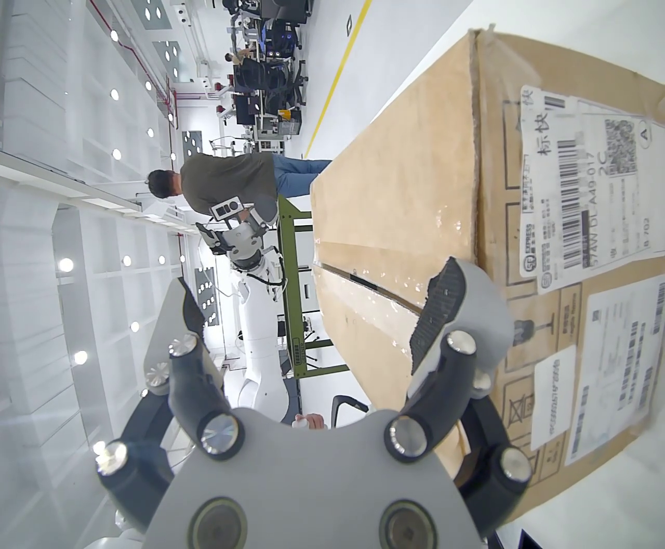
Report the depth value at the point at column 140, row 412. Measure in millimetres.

That's 70 millimetres.

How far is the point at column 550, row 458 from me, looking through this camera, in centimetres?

10.8 centimetres from the camera.

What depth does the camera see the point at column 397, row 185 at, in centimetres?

Looks like 13.7 centimetres.

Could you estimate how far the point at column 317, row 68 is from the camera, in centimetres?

Maybe 250.4 centimetres.

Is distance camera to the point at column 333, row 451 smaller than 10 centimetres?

yes

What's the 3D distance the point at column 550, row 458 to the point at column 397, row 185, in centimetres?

Approximately 16.2 centimetres.

